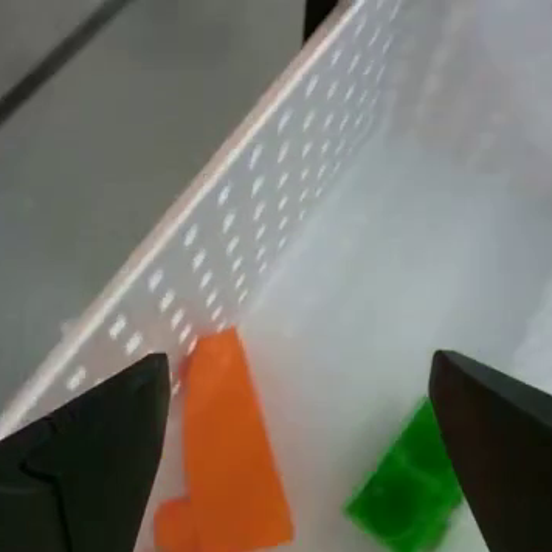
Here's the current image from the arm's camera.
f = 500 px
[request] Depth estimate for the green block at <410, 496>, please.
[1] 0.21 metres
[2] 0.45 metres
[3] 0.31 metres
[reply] 1
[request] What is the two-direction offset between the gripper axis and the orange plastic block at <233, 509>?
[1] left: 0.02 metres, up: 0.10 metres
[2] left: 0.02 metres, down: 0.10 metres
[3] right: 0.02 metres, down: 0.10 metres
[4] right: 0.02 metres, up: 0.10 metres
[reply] 2
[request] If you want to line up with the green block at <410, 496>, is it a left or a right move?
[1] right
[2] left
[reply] 1
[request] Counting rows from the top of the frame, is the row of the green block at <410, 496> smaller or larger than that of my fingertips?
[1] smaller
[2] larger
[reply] 2
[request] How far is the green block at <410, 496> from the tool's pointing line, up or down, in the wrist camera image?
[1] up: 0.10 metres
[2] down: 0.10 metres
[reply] 2
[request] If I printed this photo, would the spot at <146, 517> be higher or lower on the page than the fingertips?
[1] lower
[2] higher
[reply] 1
